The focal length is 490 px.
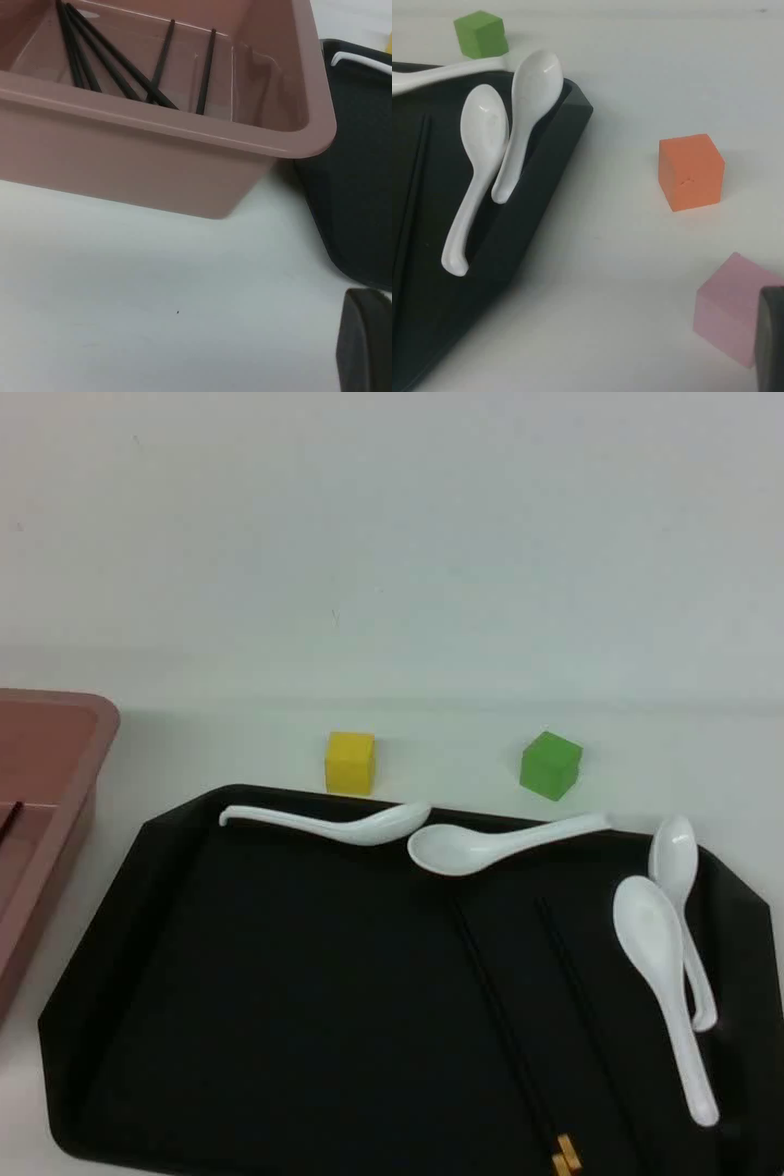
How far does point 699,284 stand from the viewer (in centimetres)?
27.1

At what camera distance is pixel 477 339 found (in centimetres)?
26.3

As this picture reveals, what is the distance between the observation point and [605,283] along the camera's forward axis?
279 millimetres

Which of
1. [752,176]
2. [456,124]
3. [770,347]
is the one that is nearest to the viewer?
[770,347]

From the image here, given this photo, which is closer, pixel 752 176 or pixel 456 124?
pixel 752 176

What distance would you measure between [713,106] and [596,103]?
0.322 feet

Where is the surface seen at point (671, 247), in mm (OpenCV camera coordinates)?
(50, 31, 293)

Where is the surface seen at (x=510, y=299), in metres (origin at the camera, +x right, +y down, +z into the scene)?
(-0.043, 0.058, 0.278)

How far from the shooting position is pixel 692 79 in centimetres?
43.3

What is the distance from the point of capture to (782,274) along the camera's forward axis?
0.884 ft

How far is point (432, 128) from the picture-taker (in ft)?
1.330

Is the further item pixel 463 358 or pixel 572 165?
pixel 572 165

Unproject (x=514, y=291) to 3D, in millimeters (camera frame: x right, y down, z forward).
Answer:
(-41, 54, 283)

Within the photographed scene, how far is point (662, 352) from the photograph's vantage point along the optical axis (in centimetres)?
24.3

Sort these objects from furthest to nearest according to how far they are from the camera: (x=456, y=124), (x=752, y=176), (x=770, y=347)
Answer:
(x=456, y=124) → (x=752, y=176) → (x=770, y=347)

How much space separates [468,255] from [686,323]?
13.3 cm

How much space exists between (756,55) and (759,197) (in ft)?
0.642

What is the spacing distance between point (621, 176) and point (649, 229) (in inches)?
2.17

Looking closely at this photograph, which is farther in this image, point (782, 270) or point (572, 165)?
point (572, 165)

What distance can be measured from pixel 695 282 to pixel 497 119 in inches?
7.29

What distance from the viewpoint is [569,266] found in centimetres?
29.1

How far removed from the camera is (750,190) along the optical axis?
322 millimetres

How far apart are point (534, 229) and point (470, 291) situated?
0.048m
